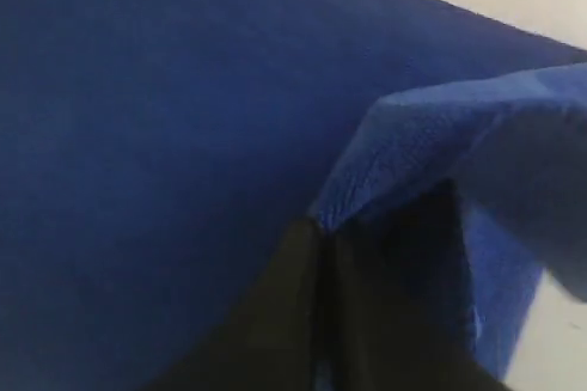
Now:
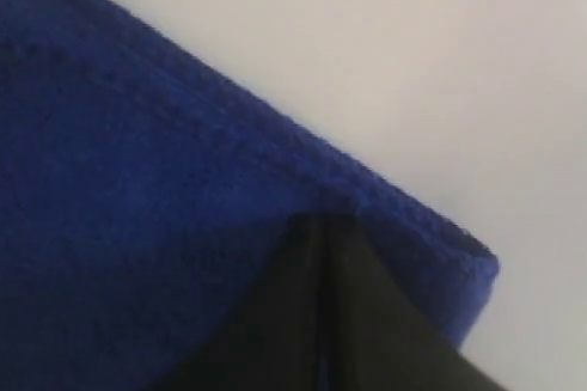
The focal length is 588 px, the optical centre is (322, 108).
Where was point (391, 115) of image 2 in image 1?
out of view
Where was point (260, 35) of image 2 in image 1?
out of view
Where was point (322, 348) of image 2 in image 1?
on the gripper
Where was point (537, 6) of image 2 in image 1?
out of view
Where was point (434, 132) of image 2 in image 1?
out of view
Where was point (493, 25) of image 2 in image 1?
out of view
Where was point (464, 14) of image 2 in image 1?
out of view
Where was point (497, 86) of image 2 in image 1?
out of view
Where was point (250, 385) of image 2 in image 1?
on the gripper
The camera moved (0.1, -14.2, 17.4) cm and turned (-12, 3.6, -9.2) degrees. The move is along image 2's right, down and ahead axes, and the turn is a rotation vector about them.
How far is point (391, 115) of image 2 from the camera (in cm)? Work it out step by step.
Match in image 1: out of view, so can't triangulate
Estimated depth ≈ 11.5 cm
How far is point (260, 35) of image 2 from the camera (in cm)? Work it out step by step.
Match in image 1: out of view, so can't triangulate
Estimated depth ≈ 11.1 cm
